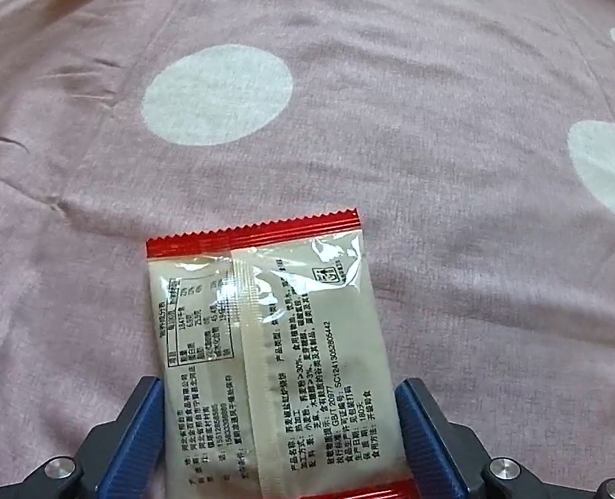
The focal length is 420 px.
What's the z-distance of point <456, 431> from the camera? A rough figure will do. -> 4 inches
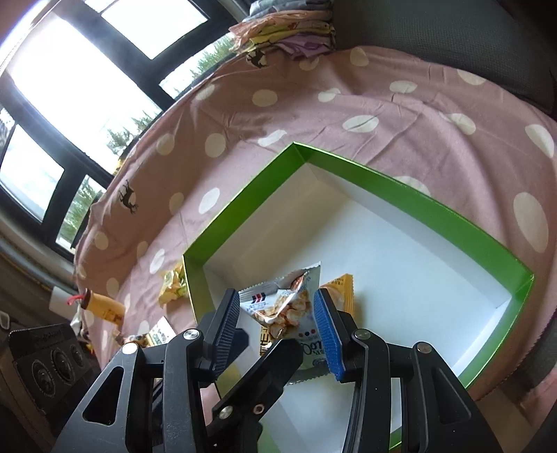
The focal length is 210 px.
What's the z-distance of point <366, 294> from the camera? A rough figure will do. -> 7 inches
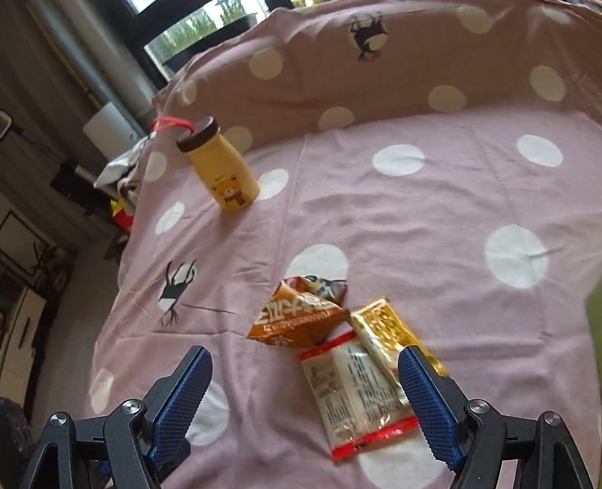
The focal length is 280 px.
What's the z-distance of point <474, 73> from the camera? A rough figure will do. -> 14 inches
